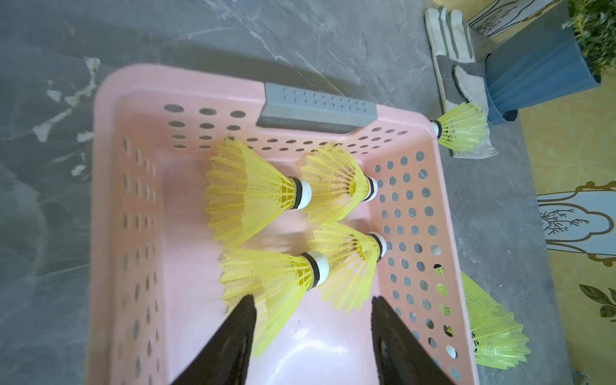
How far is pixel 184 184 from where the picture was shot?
0.16m

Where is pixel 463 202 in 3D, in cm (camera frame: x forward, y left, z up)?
(33.5, -23.9, -2.4)

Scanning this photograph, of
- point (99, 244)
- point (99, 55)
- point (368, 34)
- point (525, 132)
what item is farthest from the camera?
point (525, 132)

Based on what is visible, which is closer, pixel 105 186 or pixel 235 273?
pixel 105 186

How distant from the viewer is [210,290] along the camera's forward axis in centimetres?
15.6

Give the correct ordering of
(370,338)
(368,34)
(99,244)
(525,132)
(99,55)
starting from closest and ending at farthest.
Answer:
(99,244), (99,55), (370,338), (368,34), (525,132)

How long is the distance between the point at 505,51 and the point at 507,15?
0.619ft

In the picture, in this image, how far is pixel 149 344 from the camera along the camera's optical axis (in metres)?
0.11

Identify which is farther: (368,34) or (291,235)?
(368,34)

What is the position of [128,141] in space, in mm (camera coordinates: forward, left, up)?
(94, 80, 19)

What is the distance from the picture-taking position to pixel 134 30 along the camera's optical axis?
158mm

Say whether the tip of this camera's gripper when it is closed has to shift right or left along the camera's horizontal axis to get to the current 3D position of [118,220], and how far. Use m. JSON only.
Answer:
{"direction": "left", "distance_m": 0.073}

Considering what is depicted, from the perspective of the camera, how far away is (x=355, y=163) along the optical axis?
173 mm

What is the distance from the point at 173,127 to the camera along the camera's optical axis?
11.7 centimetres

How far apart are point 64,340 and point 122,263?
0.304ft

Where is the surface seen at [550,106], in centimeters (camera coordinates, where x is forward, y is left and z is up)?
(50.9, -57.3, 17.6)

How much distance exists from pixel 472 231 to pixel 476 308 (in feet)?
0.45

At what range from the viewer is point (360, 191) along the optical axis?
0.572 feet

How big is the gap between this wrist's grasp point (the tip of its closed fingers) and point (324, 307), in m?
0.12

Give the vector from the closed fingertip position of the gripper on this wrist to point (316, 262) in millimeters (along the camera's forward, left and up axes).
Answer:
(73, -6, -5)

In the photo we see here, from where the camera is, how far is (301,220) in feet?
0.65

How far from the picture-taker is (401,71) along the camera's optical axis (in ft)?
1.01

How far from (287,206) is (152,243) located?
0.09 m

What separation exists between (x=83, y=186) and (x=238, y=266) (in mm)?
107

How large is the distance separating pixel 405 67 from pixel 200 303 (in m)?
0.36

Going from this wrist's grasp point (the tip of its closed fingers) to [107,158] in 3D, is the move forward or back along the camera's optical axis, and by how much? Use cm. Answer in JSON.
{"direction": "back", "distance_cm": 1.8}
